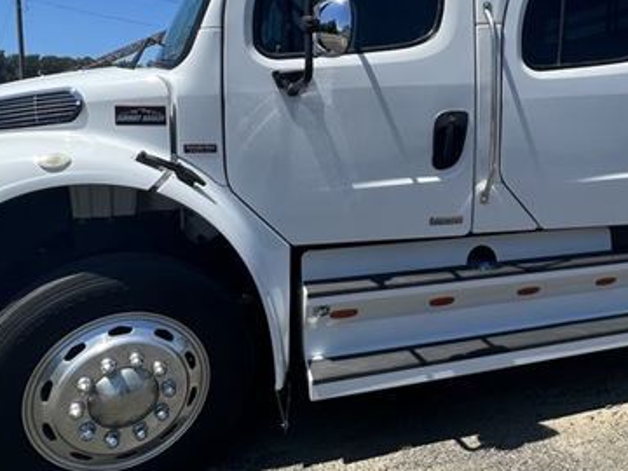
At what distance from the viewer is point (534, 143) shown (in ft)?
9.99

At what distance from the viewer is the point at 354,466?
10.1 ft

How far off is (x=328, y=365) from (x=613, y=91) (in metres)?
1.87

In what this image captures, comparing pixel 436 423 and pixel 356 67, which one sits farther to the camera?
pixel 436 423

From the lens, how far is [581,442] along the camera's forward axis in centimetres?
303

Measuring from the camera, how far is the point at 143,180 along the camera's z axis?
9.04 feet

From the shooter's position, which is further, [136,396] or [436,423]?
[436,423]

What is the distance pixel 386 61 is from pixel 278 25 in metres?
0.48

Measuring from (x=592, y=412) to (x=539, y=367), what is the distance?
664 mm

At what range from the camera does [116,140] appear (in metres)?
2.82

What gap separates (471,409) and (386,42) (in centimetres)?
192

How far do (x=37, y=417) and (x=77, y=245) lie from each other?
0.73m

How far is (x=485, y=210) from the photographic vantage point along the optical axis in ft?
10.1

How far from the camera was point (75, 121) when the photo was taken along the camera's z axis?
2.83 meters

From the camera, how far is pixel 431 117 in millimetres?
2929

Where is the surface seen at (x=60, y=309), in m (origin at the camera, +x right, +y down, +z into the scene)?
(-0.89, 0.25, 2.74)

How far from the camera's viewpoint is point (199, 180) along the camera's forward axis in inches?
111

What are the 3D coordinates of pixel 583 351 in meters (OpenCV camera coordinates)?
(1.26, 0.55, 3.04)

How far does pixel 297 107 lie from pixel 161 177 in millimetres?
599

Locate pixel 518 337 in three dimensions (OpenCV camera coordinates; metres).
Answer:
(0.97, 0.48, 3.10)
